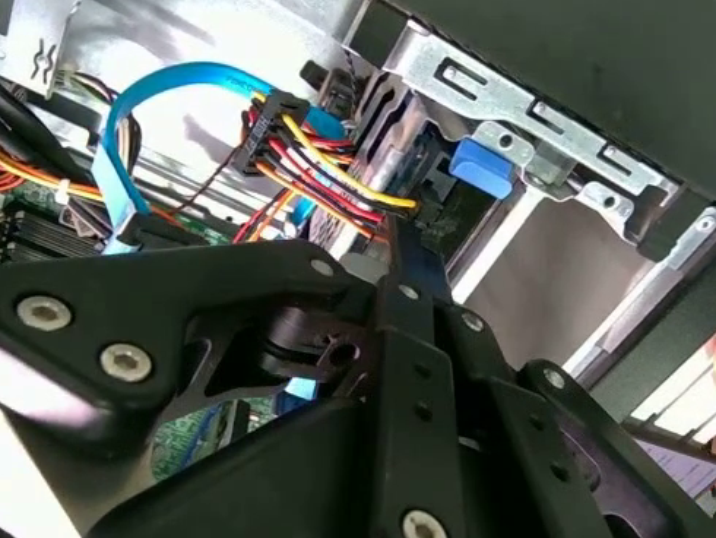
3D dist pixel (41, 244) to pixel (629, 477): 30.8 centimeters.
pixel (41, 244) depth from viewpoint: 31.1 centimeters.
depth of pixel (629, 477): 9.9 centimeters.
